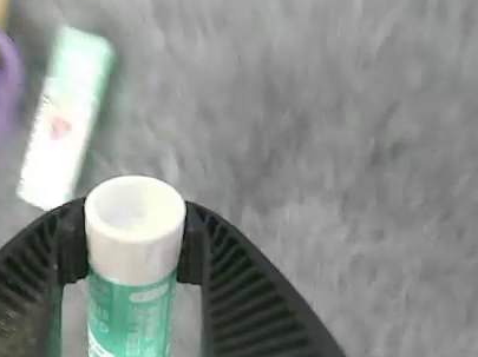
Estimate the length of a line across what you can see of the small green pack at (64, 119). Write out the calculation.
Physical size ≈ 2.1 cm
Endpoints: (35, 112), (94, 127)
Size in the image = sqrt((94 - 35)^2 + (127 - 112)^2) = 61 px
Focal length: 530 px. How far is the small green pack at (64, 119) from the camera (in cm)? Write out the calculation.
Distance = focal length * physical size / size in the image = 530 * 2.1 / 61 = 18.2 cm
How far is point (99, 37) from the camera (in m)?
0.196
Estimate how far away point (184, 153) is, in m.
0.201
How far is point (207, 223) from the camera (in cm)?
12.5
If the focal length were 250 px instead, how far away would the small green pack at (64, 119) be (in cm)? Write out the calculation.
Distance = focal length * physical size / size in the image = 250 * 2.1 / 61 = 8.6 cm
